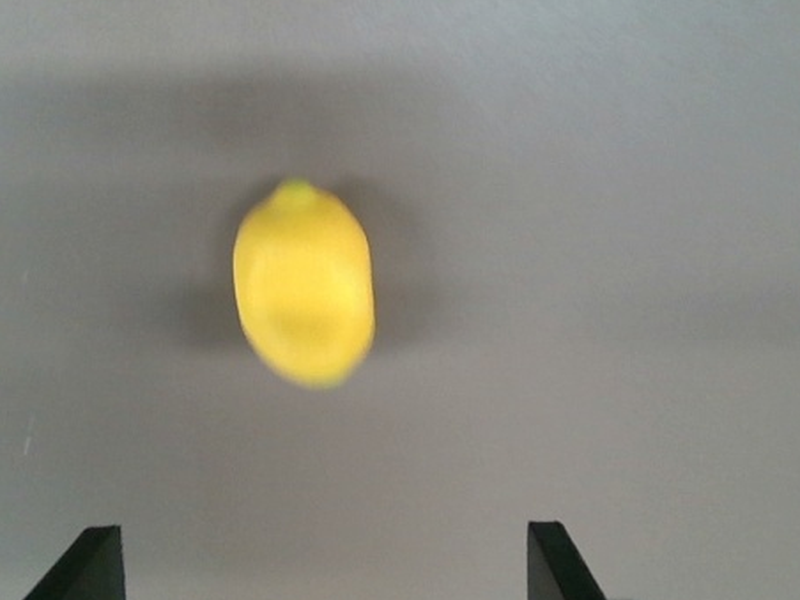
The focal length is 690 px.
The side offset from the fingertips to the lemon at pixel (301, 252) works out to 1.6 cm to the left.
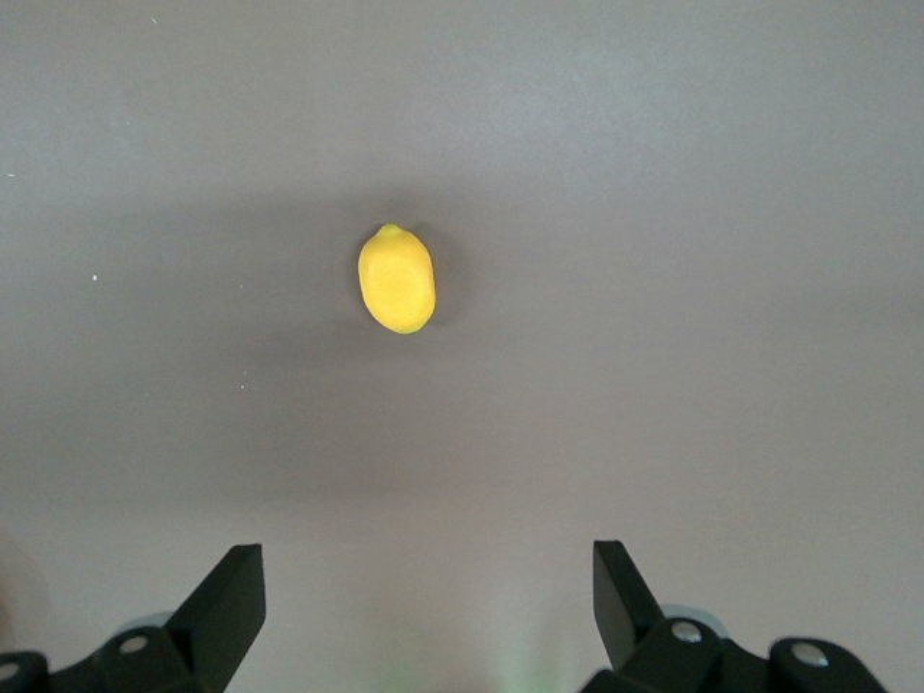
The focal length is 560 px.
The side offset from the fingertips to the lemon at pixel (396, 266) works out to 4.2 cm to the left.
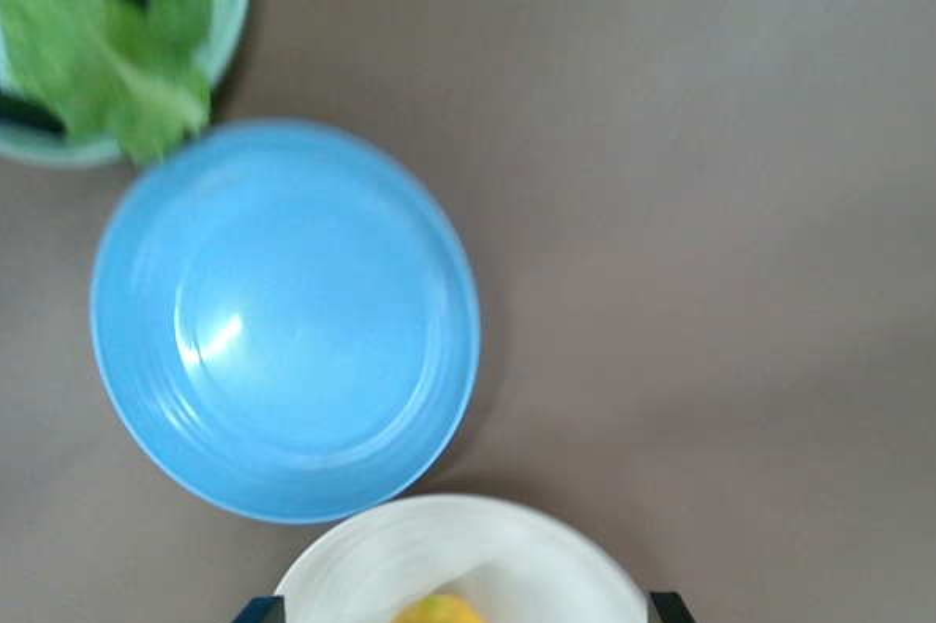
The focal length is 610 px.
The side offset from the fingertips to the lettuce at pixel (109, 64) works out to 16.8 cm to the left.
